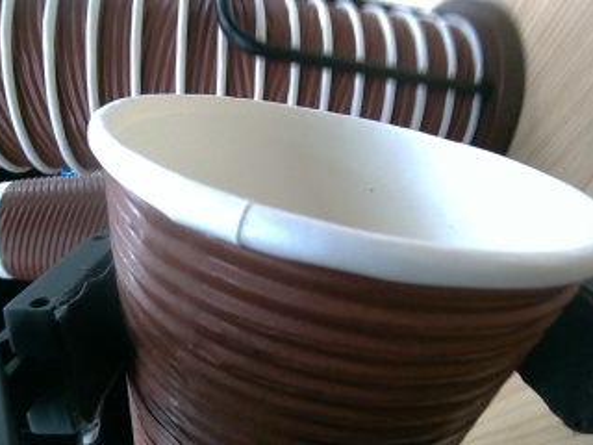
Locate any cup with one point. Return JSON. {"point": [328, 306]}
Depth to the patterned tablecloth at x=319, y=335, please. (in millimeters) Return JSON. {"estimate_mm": null}
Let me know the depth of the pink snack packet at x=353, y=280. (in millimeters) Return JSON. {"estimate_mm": null}
